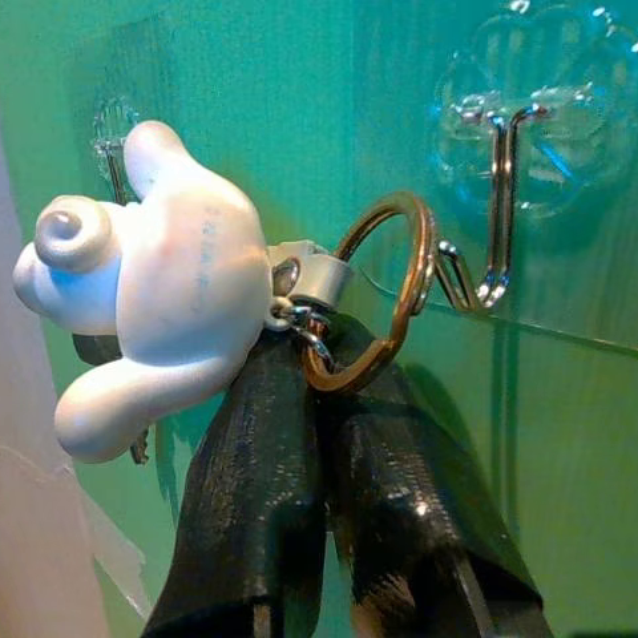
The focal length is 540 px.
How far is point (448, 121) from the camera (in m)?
0.085
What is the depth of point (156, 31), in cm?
13.0
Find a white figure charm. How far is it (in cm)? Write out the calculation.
Position in the image: (165, 273)
Edges: (50, 203), (216, 391)
Size in pixels = √((216 - 50)² + (391 - 203)²) = 251 px
Actual size ≈ 3.8 cm
Depth = focal length × actual size / size in pixels = 540 × 3.8 / 251 = 8.2 cm
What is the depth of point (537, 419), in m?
0.089
